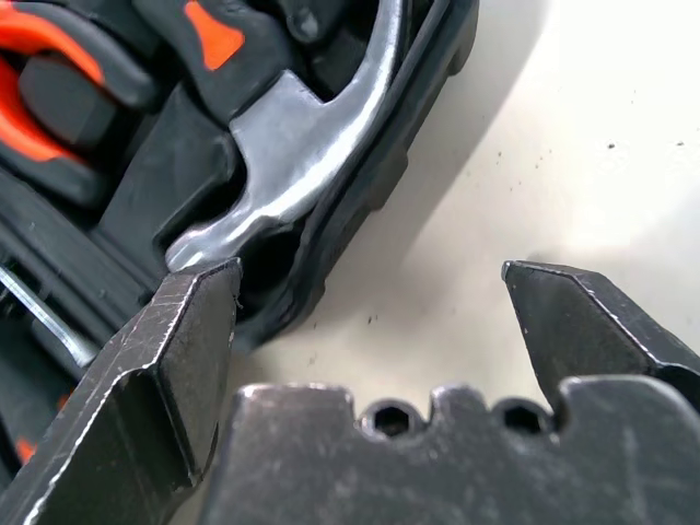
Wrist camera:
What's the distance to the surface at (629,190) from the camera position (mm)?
about 108 mm
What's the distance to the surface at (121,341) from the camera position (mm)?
about 65 mm
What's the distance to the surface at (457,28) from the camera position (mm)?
about 95 mm
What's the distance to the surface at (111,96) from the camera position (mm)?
about 121 mm
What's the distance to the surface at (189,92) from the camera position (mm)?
about 121 mm
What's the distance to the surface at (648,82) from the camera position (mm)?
about 108 mm
